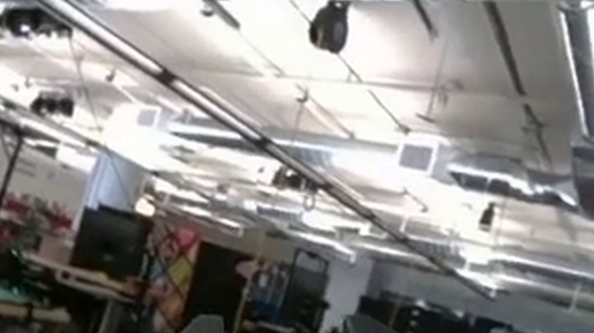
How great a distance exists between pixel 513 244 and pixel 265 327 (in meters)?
2.12

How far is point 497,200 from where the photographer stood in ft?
17.34

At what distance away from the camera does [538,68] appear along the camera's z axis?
3924mm

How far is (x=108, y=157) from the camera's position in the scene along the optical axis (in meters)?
5.42

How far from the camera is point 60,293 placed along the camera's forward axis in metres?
3.94

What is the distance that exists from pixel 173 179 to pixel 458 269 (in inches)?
98.60

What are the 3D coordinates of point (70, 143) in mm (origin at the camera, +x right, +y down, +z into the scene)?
(-1867, -192, 5290)

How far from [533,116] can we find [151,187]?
10.027ft

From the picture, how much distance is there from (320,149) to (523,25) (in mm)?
2304

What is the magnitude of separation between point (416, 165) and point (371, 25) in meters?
1.64

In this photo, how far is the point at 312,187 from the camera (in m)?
5.78

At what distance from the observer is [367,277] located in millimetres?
5727

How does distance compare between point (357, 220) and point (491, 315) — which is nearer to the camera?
point (491, 315)

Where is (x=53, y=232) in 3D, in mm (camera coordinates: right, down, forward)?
(-1782, 480, 4643)

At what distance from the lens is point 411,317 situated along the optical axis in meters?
5.45

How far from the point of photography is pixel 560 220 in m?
5.21

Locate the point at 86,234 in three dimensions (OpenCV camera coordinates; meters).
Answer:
(-1.479, 0.476, 4.471)

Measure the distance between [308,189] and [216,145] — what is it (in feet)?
2.90

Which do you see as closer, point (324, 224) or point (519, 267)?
point (519, 267)

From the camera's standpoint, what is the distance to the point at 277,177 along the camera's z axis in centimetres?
580.3
